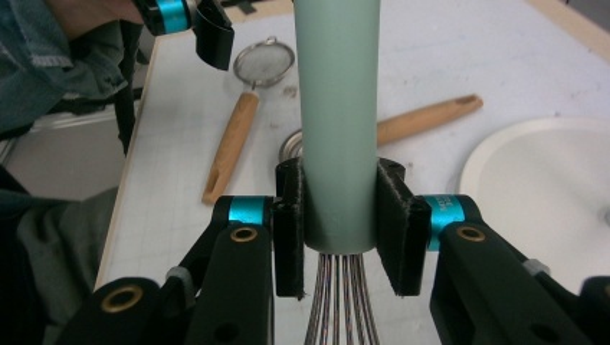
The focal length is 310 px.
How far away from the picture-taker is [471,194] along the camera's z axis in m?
0.24

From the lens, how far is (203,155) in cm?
30.2

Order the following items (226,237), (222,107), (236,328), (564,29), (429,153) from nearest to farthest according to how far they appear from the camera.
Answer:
(236,328) < (226,237) < (429,153) < (222,107) < (564,29)

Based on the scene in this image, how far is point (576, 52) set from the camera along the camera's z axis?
1.129 feet

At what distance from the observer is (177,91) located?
368 mm

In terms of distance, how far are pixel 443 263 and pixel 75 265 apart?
385 millimetres

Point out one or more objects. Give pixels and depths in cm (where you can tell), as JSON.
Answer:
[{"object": "wooden handle", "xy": [232, 147], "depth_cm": 27.9}, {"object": "wires", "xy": [338, 302]}, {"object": "small metal strainer", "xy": [266, 61], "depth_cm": 38.8}]

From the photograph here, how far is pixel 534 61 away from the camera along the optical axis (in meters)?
0.34

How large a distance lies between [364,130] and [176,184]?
24.2 cm

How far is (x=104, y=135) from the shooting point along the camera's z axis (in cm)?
129.7

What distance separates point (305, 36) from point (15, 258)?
0.39 m

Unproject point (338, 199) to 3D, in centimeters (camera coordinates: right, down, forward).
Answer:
(0.9, 0.8, 8.7)

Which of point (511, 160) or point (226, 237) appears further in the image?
point (511, 160)

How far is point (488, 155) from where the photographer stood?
257 millimetres

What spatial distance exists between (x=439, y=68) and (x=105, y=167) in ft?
4.08

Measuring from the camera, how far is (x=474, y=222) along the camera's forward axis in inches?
2.81

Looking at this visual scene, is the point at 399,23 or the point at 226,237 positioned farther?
the point at 399,23

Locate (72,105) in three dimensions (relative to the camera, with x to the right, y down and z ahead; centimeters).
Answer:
(-101.9, -29.0, 136.0)
